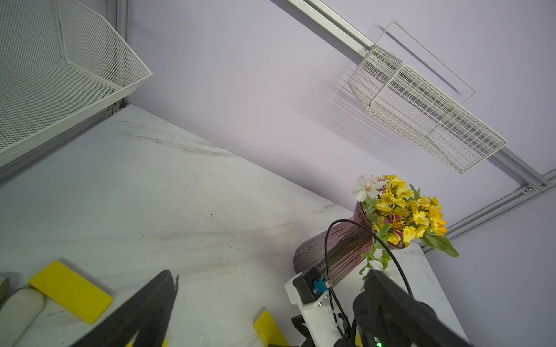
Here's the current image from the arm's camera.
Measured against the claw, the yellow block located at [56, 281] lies left.
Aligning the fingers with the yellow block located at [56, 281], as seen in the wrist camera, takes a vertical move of 14.6 centimeters down.
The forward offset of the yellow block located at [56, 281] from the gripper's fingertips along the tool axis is 10.3 centimeters.
